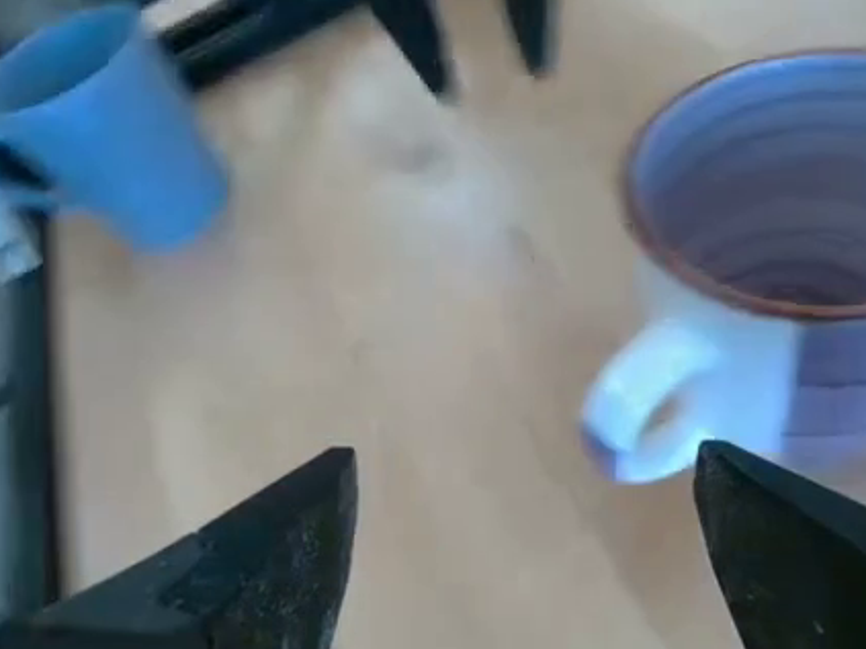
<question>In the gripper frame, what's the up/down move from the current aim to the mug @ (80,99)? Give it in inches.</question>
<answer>Up: 2.5 inches.</answer>
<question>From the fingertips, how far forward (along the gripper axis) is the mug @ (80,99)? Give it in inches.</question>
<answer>Around 8.8 inches.</answer>
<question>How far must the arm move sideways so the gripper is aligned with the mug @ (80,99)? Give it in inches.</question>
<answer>Left: 7.3 inches.</answer>
